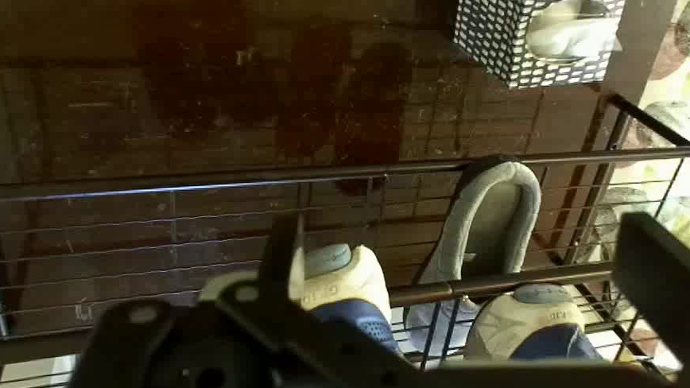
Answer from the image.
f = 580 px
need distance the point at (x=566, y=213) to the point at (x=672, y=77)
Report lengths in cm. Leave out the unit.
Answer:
65.8
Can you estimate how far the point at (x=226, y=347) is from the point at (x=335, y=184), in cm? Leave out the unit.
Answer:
63.4
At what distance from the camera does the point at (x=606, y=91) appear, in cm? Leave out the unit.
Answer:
77.7
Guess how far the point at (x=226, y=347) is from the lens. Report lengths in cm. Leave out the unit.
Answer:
11.4
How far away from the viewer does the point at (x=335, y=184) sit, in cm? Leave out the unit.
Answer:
74.7
